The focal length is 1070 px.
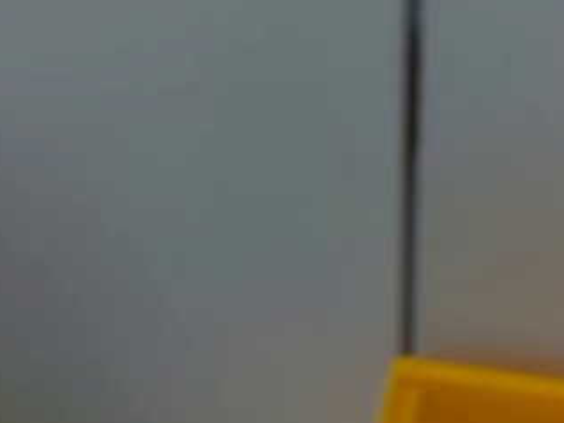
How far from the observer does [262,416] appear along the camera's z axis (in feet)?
1.354

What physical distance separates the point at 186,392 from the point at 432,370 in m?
0.104

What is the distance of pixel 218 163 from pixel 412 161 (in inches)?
2.45

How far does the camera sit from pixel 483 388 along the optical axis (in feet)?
1.187

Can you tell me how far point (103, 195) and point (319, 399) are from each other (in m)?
0.110

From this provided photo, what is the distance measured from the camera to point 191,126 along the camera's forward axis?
0.335m

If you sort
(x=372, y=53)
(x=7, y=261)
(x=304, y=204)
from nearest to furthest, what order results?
(x=372, y=53) < (x=304, y=204) < (x=7, y=261)

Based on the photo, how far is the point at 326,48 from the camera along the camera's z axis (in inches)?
11.95

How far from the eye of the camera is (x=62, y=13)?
32.4cm

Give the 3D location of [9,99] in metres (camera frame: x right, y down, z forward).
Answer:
(-0.087, -0.036, 0.351)

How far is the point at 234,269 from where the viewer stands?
36.7cm

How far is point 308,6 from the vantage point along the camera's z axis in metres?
0.297

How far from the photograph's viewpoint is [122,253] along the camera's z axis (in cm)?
37.9

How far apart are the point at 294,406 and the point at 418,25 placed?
0.556 ft

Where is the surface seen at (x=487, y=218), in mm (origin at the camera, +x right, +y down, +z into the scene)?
(64, 2, 330)

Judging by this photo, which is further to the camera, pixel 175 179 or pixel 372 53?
pixel 175 179

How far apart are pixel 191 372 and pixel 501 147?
0.529ft

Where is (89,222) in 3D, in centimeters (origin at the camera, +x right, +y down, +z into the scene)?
(-6.6, 0.4, 37.4)

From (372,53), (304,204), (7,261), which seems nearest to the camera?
(372,53)

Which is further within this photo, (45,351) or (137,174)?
(45,351)

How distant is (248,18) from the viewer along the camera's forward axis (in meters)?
0.305

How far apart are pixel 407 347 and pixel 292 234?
64 mm
